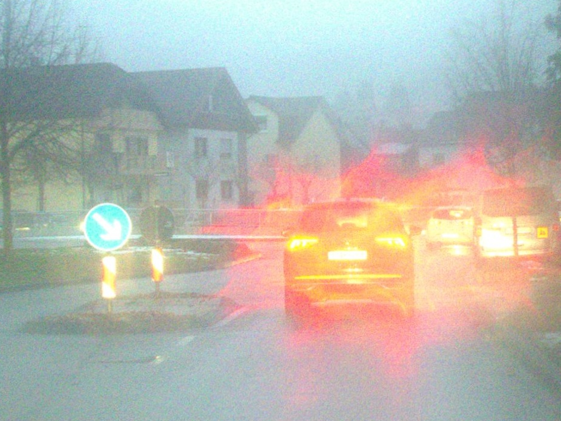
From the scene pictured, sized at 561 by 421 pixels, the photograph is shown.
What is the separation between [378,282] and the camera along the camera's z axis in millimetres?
27539

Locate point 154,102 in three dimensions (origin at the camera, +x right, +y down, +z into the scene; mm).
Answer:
(-1586, -1353, 26074)

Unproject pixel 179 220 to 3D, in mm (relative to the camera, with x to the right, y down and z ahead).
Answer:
(-1586, 147, 32553)

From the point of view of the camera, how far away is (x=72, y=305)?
1025 inches

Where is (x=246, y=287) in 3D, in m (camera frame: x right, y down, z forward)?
(-0.53, 1.18, 32.21)

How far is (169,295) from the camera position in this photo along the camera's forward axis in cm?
3249

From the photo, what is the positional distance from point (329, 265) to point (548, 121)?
12.8m

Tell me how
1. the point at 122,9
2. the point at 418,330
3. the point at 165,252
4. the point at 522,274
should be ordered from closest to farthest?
1. the point at 122,9
2. the point at 418,330
3. the point at 165,252
4. the point at 522,274

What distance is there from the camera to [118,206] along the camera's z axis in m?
26.1

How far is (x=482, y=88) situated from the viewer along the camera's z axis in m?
40.4

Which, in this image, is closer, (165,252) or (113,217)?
(113,217)

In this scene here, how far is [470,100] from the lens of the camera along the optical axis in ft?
133

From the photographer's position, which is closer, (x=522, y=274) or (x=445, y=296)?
(x=445, y=296)

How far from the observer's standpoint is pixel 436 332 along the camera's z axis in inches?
1088

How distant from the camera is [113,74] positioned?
26.0 meters

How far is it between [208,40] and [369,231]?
350 centimetres

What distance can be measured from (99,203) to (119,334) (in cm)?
166

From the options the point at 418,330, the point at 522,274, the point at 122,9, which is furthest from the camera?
the point at 522,274

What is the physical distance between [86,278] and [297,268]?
3.07 m

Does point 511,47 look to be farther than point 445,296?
Yes

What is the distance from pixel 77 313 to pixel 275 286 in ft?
9.44

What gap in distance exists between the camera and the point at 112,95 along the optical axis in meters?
26.1

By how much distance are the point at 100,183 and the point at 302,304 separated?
3331 mm
